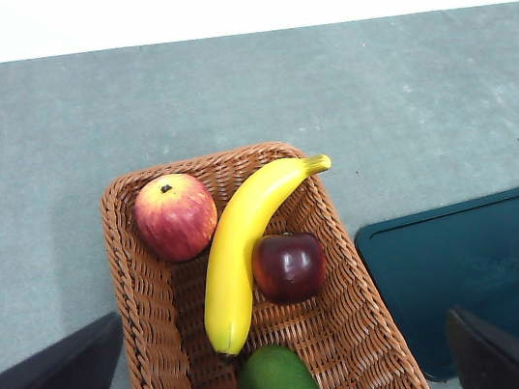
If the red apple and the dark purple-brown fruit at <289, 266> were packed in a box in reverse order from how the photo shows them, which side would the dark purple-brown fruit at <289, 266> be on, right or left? left
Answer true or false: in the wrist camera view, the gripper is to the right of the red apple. true
